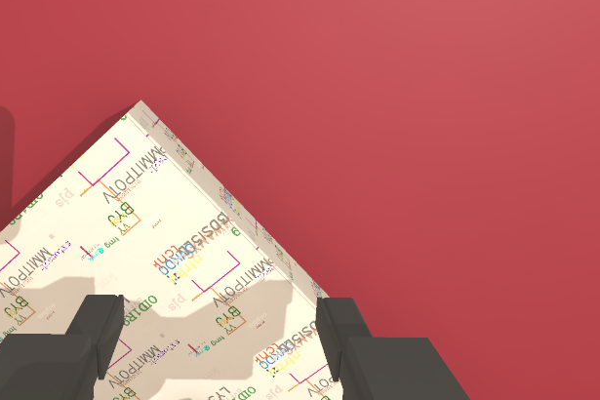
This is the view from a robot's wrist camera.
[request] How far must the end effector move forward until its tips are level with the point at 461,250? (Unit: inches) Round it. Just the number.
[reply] 2
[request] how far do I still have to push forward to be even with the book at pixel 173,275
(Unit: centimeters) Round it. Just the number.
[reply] 3
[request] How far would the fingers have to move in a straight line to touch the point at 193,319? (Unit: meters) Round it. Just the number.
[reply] 0.04
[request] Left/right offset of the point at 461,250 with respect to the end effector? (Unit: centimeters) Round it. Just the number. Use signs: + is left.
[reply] -10
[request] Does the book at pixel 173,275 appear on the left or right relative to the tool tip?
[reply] left
